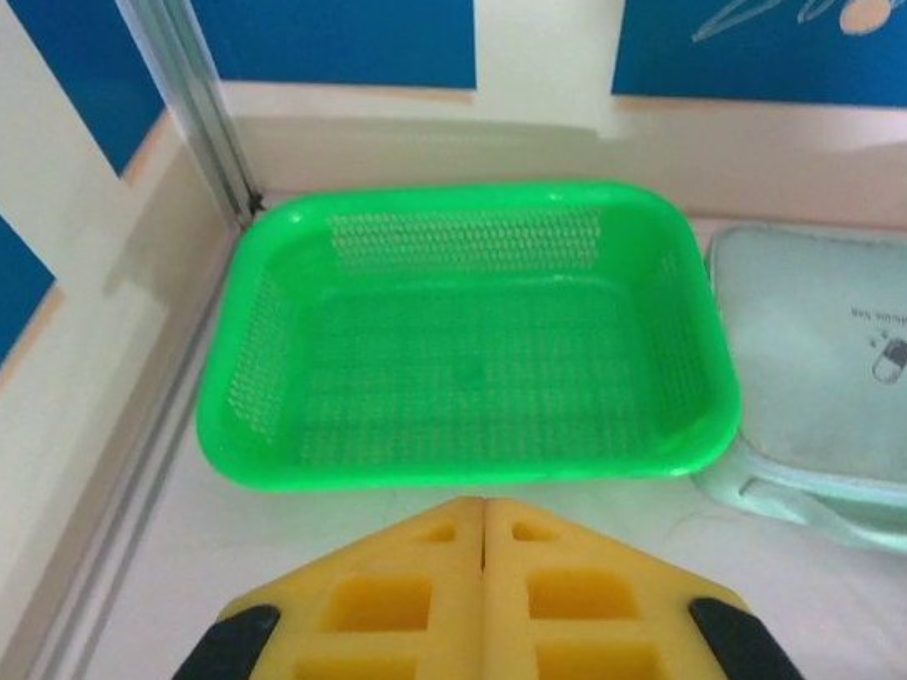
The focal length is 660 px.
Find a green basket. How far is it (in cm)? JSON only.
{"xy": [512, 332], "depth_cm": 59.1}
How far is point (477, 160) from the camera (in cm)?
67.9
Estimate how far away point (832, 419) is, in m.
0.442
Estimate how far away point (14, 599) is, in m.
0.467
